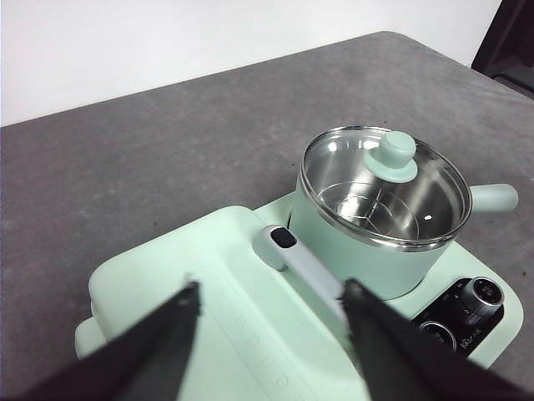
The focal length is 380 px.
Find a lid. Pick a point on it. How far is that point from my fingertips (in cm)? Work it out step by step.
Where the fingertips would meet: pixel (276, 292), depth ≈ 12.3 cm
Lid: pixel (380, 205), depth ≈ 40.9 cm
Forward = object depth − fingertip depth = 40.9 − 12.3 = 28.6 cm
Right of the fingertips ≈ 11.5 cm
Down from the fingertips ≈ -2.5 cm
Total distance = √(forward² + right² + down²) = √(28.6² + 11.5² + (-2.5)²) = 30.9 cm
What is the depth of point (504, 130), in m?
0.721
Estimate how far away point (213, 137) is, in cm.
60.3
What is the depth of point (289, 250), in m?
0.305
